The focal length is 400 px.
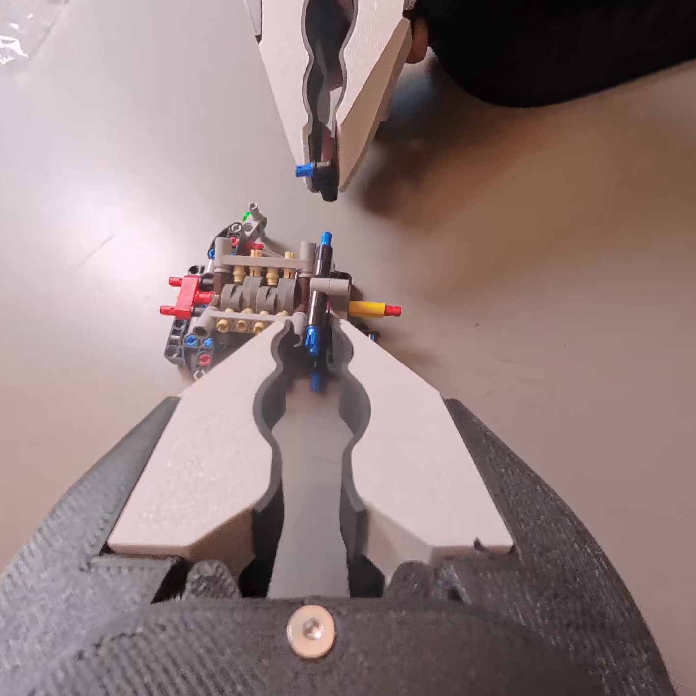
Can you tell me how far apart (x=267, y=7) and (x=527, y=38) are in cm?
17.1

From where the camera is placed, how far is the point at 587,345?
0.196 m

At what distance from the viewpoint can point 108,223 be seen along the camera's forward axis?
0.780ft

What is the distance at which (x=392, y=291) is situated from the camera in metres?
0.211

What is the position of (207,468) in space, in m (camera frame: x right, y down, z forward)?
(-0.028, 0.024, 0.074)

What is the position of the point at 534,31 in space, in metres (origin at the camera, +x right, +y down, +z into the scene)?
(0.111, -0.191, 0.258)

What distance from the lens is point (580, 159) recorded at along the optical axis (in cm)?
24.3

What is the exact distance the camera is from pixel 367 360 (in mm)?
111

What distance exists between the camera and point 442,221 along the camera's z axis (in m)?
0.229

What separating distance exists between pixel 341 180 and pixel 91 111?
23.6 centimetres

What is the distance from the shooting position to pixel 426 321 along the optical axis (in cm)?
20.3

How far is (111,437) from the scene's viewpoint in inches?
7.18

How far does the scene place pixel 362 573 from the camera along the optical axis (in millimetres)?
157

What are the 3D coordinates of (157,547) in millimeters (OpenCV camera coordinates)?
(-31, 32, 60)

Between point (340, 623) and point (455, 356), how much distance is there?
15.8 cm

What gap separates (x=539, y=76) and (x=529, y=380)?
0.620 feet

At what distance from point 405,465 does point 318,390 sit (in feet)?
0.353

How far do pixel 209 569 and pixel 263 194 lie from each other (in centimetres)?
22.7
